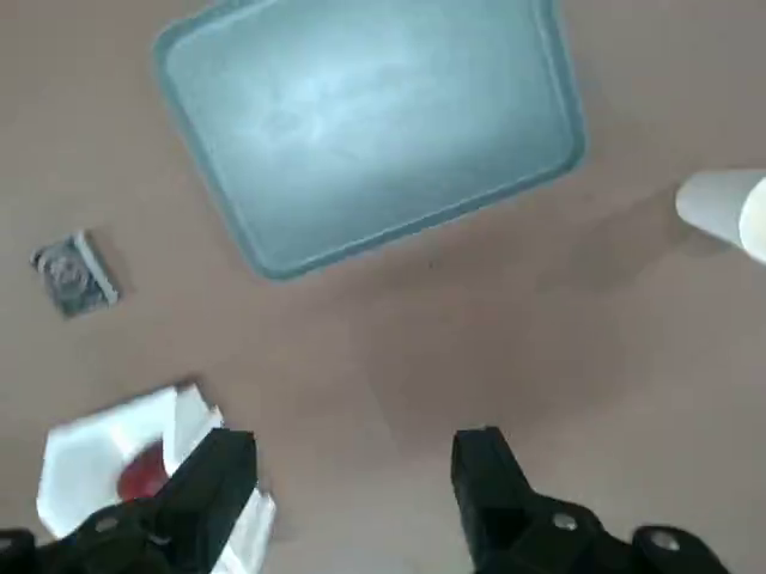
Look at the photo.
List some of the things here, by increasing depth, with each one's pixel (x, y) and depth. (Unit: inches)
white paper cup: [729, 206]; 14.8 in
blue plastic tray: [321, 132]; 17.3 in
red round object: [145, 475]; 19.4 in
white container: [85, 458]; 20.0 in

